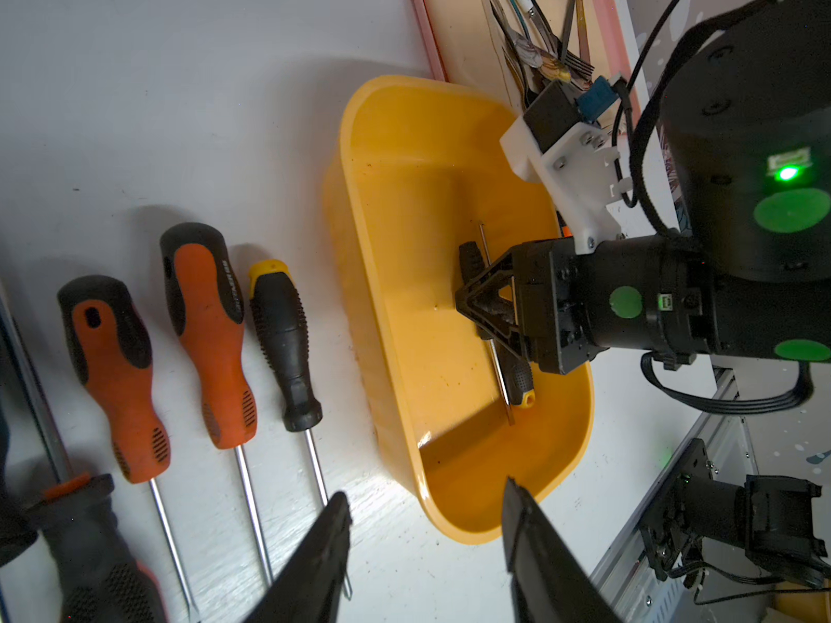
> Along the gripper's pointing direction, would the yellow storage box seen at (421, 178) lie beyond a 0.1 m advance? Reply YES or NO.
YES
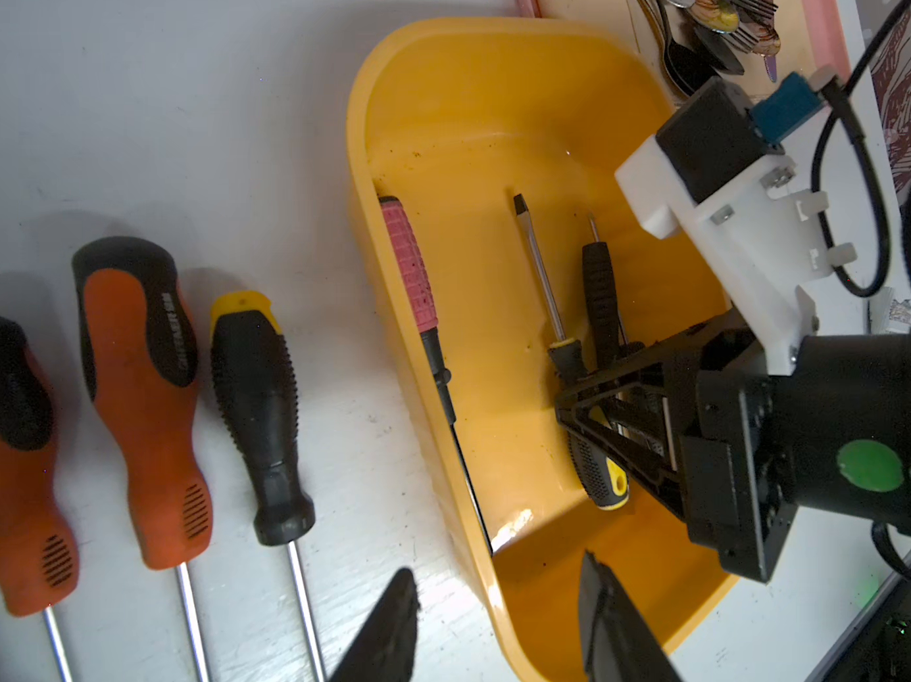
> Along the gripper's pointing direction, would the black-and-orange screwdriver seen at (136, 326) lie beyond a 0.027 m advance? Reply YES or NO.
YES
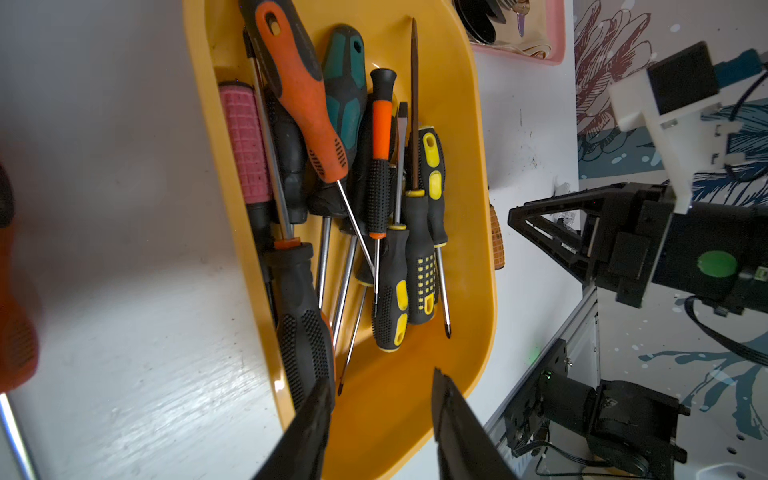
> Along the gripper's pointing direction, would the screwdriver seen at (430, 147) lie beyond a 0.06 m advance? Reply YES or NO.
YES
